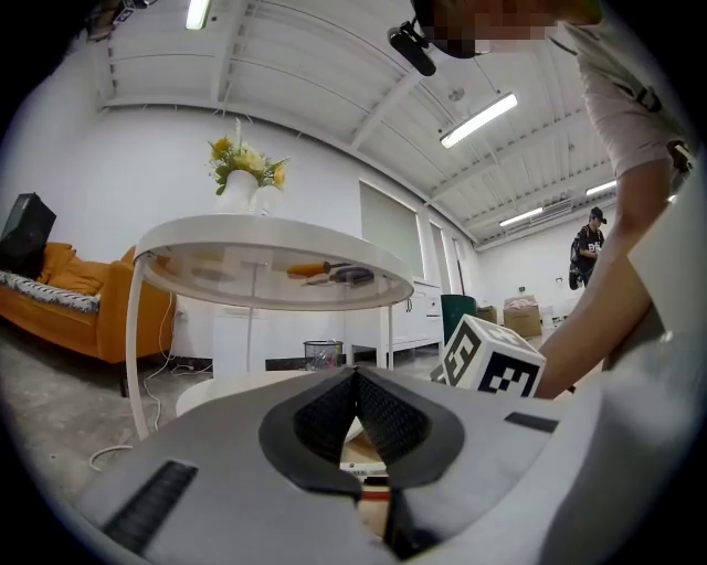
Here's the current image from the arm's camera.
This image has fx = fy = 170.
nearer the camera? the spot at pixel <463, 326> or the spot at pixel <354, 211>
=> spot at pixel <463, 326>
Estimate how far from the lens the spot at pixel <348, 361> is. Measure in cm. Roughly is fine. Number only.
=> 151
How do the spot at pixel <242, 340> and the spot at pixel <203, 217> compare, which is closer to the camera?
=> spot at pixel <203, 217>
